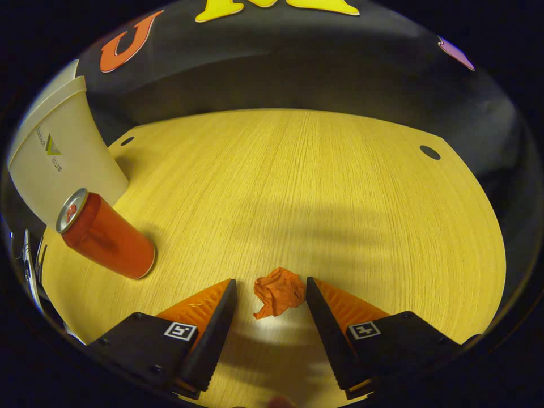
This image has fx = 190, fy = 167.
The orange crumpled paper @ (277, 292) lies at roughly 5.5 in from the camera.
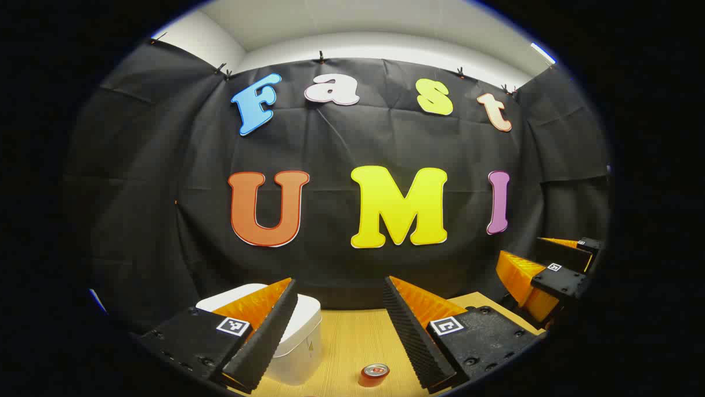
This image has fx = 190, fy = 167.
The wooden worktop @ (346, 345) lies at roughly 15.6 in from the camera.
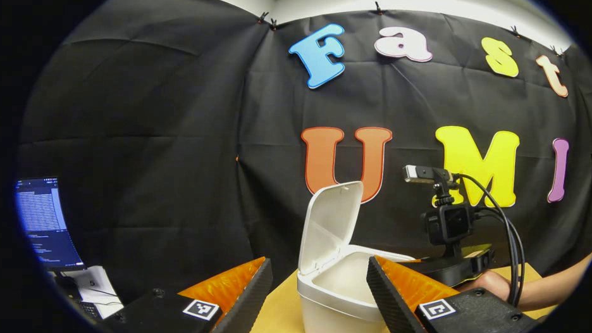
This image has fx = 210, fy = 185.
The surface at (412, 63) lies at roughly 21.4 in from the camera.
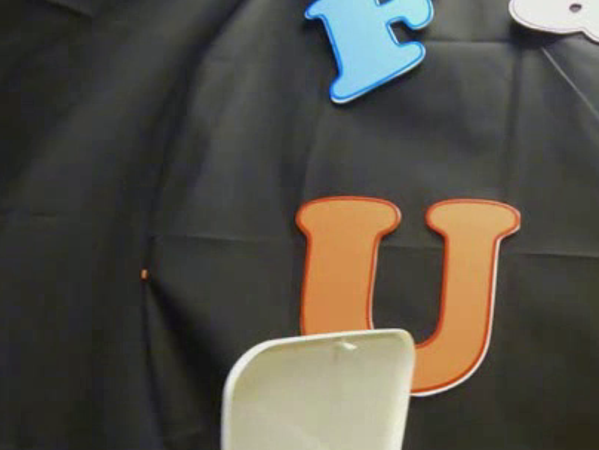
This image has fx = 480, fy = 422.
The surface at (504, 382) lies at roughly 19.9 in from the camera.
